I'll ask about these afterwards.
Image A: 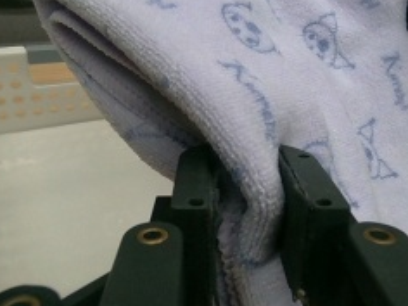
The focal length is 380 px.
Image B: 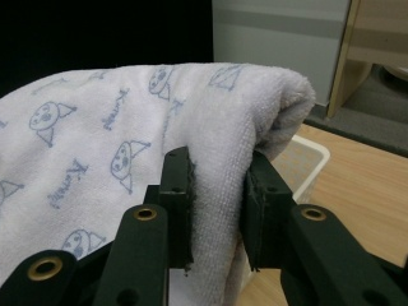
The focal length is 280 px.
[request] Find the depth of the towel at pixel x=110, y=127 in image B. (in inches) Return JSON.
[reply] {"answer_in": 5.6}
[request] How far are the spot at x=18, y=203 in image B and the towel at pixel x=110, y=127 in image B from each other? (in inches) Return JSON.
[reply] {"answer_in": 2.3}
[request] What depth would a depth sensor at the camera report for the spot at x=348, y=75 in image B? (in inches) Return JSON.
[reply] {"answer_in": 55.0}
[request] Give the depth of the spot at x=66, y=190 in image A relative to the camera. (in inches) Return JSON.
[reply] {"answer_in": 12.6}
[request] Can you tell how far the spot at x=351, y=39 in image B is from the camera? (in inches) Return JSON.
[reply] {"answer_in": 47.2}
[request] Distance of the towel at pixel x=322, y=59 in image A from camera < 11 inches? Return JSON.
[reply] {"answer": true}
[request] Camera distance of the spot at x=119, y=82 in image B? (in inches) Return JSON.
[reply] {"answer_in": 6.3}
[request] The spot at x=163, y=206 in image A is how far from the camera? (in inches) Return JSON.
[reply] {"answer_in": 3.3}
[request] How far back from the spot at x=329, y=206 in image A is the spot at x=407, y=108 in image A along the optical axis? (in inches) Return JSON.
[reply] {"answer_in": 3.8}
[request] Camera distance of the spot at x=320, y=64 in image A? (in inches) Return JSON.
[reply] {"answer_in": 6.2}
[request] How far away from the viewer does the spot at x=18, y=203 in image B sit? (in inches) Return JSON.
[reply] {"answer_in": 5.1}
